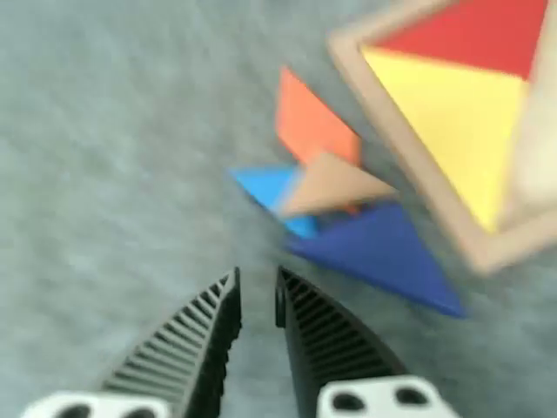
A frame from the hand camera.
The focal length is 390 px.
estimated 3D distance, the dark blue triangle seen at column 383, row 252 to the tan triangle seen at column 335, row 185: 32 millimetres
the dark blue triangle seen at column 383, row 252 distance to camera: 147 millimetres
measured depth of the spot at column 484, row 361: 137 millimetres
